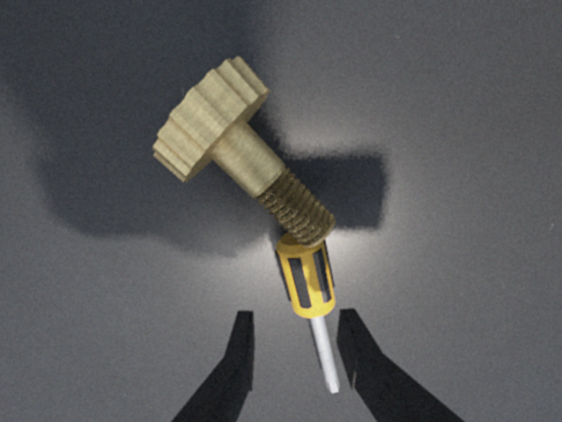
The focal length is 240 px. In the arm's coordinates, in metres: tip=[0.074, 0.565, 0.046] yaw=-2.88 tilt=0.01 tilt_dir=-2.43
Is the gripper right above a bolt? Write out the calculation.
Bolt: pixel (238, 149)
Spot straight below the gripper: (289, 283)
Offset right in the picture: about -0.021 m
Offset up in the picture: about 0.068 m
Picture right, in the arm's axes = (cos(yaw), sin(yaw)) = (cos(-2.88), sin(-2.88)) = (-0.966, -0.259)
Picture up, in the arm's axes = (-sin(yaw), cos(yaw)) = (0.259, -0.966)
Move = offset right * picture right + offset up * picture up = -0.021 * (-0.966, -0.259) + 0.068 * (0.259, -0.966) = (0.038, -0.060) m
Target = tip + move = (0.074, 0.565) + (0.038, -0.060) = (0.112, 0.505) m
Distance to move = sqrt(0.038^2 + (-0.060)^2) = 0.071 m
Lined up (within 0.02 m)? 0.071 >= 0.02, so no
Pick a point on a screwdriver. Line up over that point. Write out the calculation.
Screwdriver: pixel (310, 293)
Spot straight below the gripper: (289, 283)
Offset right in the picture: about 0.010 m
Offset up in the picture: about -0.002 m
Picture right, in the arm's axes = (cos(yaw), sin(yaw)) = (cos(-2.88), sin(-2.88)) = (-0.966, -0.259)
Picture up, in the arm's axes = (-sin(yaw), cos(yaw)) = (0.259, -0.966)
Move = offset right * picture right + offset up * picture up = 0.010 * (-0.966, -0.259) + (-0.002) * (0.259, -0.966) = (-0.010, -0.001) m
Target = tip + move = (0.074, 0.565) + (-0.010, -0.001) = (0.064, 0.564) m
Distance to move = sqrt((-0.010)^2 + (-0.001)^2) = 0.010 m
Lined up to begin with (within 0.02 m)? 0.010 < 0.02, so yes
